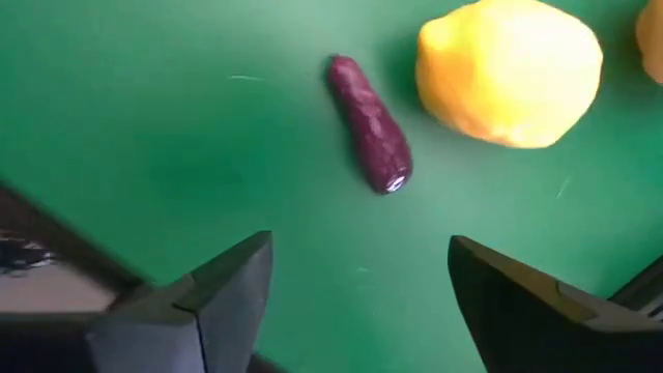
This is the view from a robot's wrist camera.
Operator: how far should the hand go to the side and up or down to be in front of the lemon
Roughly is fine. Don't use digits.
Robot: right: four centimetres / up: five centimetres
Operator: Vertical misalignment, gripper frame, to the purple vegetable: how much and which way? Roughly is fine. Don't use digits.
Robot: up: three centimetres
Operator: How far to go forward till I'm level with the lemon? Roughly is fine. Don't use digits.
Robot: one centimetre
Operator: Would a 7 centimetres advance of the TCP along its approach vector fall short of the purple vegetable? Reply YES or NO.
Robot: NO
